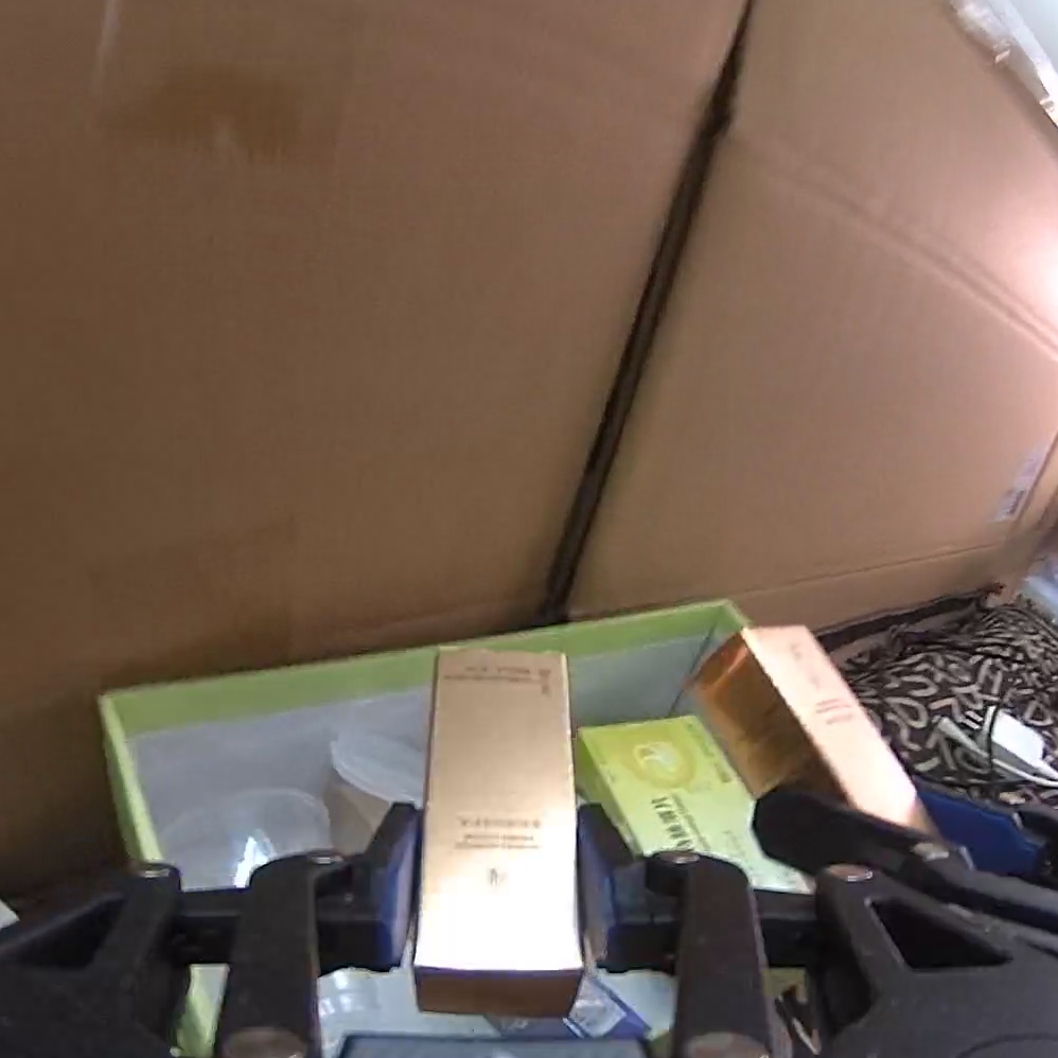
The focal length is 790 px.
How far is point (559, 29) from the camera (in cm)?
18.7
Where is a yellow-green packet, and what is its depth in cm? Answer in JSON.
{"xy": [662, 782], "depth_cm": 34.1}
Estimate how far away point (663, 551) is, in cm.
37.2
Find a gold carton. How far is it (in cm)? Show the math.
Pixel: (499, 814)
Opposite edges: (423, 833), (577, 833)
Apparent size = 577 - 423 = 154 px
Real size ≈ 2.7 cm
Distance = focal length · real size / apparent size = 790 · 2.7 / 154 = 13.9 cm
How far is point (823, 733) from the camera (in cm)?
18.0
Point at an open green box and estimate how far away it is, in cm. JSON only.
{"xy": [121, 751], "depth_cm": 21.5}
